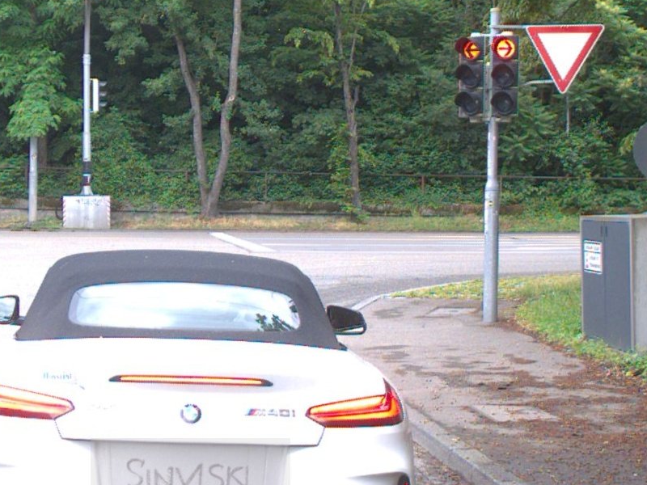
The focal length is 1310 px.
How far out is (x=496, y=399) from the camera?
33.3 feet

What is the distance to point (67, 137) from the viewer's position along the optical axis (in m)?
42.8

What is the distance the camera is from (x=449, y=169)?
139 feet

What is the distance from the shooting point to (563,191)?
1695 inches

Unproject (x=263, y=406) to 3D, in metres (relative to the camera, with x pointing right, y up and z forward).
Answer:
(-0.22, -0.56, 4.65)

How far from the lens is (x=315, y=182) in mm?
41918

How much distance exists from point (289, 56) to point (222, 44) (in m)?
2.16

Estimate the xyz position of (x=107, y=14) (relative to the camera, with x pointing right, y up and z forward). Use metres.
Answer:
(-6.55, 6.66, 39.34)

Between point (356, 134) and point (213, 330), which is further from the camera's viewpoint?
point (356, 134)

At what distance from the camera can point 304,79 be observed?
143ft

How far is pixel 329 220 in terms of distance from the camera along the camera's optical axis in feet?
135

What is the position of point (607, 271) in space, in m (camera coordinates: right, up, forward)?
(2.75, -0.26, 13.24)

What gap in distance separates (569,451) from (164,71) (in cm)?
3773

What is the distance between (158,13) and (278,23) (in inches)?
188

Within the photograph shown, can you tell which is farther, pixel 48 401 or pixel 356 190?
pixel 356 190

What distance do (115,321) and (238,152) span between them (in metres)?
36.4

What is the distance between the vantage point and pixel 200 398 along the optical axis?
4655 millimetres

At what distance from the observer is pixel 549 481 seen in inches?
284

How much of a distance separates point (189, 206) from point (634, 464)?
33.3 metres

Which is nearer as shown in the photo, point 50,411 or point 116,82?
point 50,411

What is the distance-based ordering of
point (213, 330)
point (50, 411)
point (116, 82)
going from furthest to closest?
point (116, 82) → point (213, 330) → point (50, 411)

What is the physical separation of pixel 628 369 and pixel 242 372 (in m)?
7.80

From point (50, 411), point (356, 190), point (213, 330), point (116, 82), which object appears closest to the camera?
point (50, 411)
